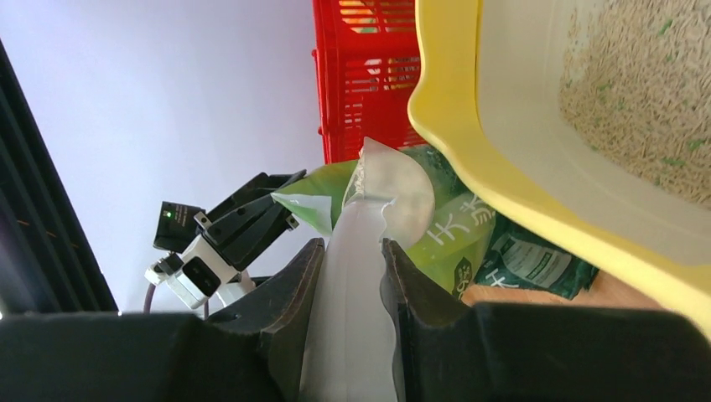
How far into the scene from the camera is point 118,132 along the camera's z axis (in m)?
0.908

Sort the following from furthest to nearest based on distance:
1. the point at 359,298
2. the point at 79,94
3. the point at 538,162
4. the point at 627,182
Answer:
the point at 79,94, the point at 538,162, the point at 627,182, the point at 359,298

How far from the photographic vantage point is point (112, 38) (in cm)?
82.1

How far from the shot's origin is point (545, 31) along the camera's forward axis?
347mm

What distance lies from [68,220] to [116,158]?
24.1 centimetres

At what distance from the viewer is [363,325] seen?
10.5 cm

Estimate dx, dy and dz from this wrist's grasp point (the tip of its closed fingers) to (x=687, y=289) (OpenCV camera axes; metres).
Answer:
(0.151, 0.021, 0.005)

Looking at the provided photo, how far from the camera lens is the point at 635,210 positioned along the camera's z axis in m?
0.240

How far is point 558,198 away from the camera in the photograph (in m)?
0.268

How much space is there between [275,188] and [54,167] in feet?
2.784

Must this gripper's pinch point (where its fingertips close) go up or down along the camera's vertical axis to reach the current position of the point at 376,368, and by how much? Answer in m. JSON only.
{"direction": "down", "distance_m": 0.026}

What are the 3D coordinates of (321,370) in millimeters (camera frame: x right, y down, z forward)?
(-8, 45, 93)

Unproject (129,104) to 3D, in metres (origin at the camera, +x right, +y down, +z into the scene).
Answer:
(-0.550, -0.235, 0.882)

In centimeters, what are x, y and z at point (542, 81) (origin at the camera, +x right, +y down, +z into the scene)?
(19.5, -12.0, 36.4)

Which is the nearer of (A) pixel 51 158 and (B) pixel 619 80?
(B) pixel 619 80

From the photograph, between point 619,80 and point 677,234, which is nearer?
point 677,234

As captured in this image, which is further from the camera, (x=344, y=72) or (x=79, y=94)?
(x=79, y=94)

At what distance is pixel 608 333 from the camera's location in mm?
32

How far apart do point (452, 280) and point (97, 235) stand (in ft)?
3.568

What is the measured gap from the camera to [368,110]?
50.1 centimetres

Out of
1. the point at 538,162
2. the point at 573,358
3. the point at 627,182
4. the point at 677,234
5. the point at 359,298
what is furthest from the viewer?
the point at 538,162

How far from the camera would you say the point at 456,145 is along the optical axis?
1.036ft

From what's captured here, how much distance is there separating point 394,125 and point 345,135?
7.7 cm

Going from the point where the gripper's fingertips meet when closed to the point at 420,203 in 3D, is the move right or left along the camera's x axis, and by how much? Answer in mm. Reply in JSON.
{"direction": "right", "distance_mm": 41}

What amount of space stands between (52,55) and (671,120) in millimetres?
1112

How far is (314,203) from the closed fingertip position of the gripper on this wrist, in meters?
0.199

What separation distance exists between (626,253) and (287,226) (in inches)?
13.36
